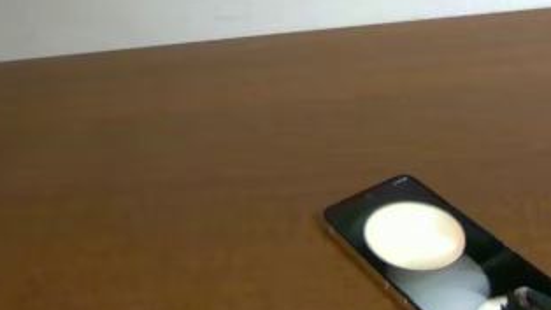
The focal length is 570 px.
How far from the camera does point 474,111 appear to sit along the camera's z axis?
45.5 cm

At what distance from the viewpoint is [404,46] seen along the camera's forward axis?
1.839 ft

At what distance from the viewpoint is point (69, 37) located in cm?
60.7

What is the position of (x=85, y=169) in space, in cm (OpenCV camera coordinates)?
(-14.7, 1.1, 43.4)

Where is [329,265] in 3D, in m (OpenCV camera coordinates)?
(0.030, 0.063, 0.334)

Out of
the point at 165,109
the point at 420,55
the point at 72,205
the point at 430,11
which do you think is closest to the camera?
the point at 72,205

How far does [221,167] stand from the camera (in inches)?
16.64

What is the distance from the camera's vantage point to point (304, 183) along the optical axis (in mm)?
399

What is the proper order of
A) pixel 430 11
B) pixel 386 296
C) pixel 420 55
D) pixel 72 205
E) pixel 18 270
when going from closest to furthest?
pixel 386 296 < pixel 18 270 < pixel 72 205 < pixel 420 55 < pixel 430 11

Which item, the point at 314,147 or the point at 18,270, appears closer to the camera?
the point at 18,270

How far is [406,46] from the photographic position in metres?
0.560

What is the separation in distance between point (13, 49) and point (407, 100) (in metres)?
0.430

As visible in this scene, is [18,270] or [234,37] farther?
[234,37]

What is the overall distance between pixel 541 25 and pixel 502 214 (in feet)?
0.987

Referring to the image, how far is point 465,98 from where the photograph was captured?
47.1cm

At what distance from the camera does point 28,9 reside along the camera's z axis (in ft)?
1.924

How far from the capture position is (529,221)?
352 millimetres

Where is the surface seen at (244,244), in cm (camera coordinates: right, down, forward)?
(-1.9, 5.4, 35.4)

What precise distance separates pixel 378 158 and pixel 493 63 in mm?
181

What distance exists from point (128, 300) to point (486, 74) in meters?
0.354

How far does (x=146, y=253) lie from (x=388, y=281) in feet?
0.477

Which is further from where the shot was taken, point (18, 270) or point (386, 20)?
point (386, 20)

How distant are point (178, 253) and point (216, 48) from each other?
0.985ft
